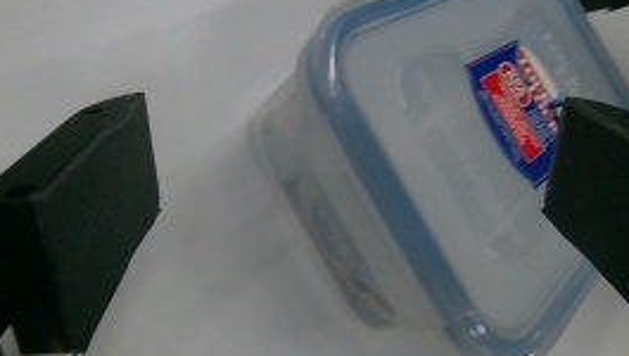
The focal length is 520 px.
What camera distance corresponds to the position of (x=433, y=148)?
119 millimetres

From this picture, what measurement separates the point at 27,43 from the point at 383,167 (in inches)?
3.69

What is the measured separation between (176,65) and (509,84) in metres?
0.094

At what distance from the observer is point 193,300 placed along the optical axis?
13.3cm

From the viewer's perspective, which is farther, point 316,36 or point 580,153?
point 316,36

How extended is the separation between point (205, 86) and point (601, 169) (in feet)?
0.346

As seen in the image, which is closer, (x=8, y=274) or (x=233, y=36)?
(x=8, y=274)

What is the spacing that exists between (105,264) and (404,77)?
7.6 centimetres

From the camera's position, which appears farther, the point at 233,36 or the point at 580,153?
the point at 233,36

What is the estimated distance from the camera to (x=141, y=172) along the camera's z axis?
96 mm

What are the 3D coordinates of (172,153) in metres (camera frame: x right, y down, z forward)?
(-0.038, -0.007, 0.139)

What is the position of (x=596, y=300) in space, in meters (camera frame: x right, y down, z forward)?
(0.120, 0.052, 0.221)

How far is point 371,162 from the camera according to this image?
109mm

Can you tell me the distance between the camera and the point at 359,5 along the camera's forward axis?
119 mm

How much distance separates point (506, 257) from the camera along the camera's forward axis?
0.400 ft

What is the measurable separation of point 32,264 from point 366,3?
0.088 metres

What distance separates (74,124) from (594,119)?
0.294ft

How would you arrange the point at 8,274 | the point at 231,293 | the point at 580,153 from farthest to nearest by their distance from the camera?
the point at 231,293, the point at 580,153, the point at 8,274

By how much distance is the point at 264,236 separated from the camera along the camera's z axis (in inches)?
5.81

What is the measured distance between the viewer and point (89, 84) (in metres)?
0.133

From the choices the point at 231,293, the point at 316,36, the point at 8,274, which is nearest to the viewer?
the point at 8,274

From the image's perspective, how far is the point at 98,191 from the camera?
0.081 metres

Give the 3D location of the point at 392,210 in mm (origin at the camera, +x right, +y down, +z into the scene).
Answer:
(16, 7, 109)
